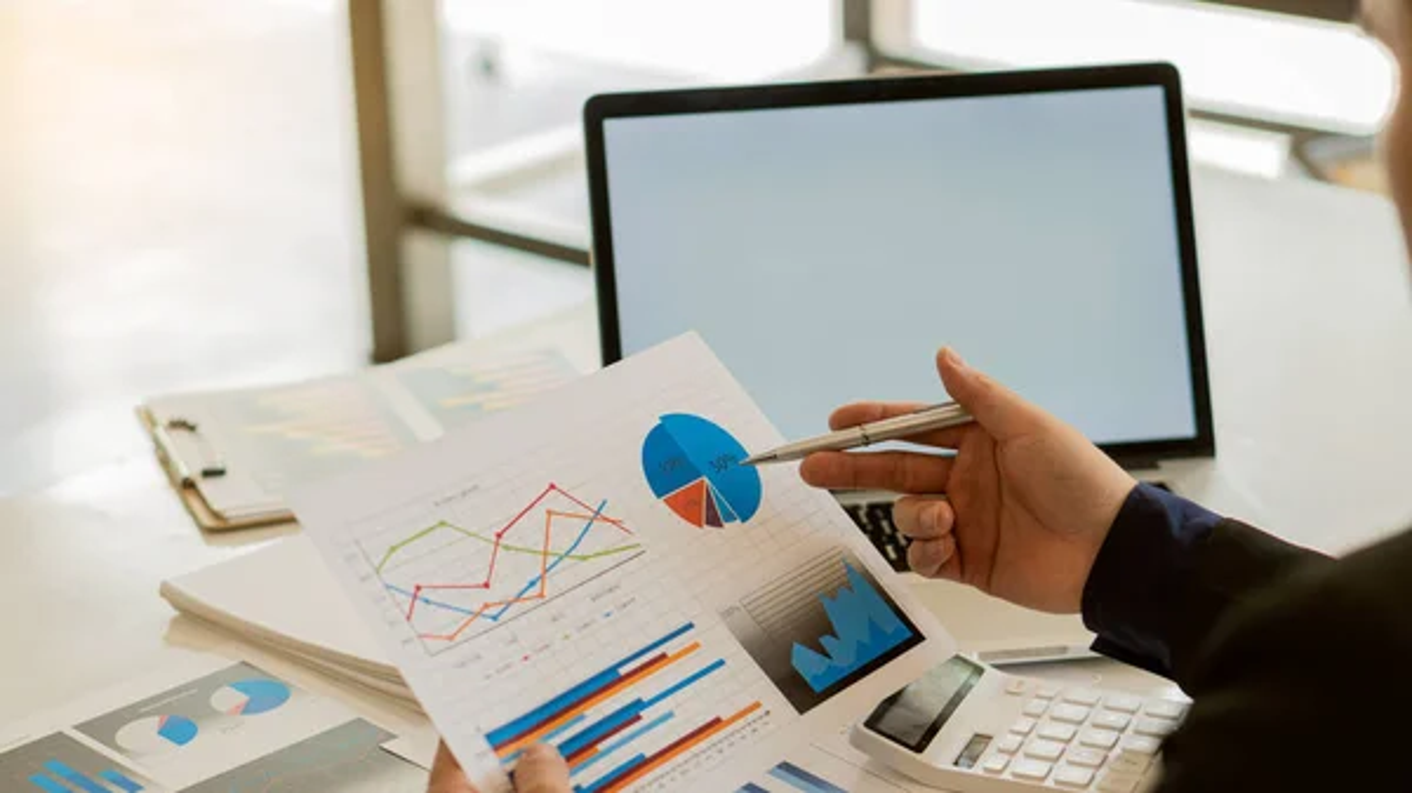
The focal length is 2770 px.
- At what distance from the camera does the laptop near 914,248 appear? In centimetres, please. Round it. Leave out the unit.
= 142
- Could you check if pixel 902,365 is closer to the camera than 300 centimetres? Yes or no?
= Yes.
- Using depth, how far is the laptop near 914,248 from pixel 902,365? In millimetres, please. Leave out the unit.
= 61
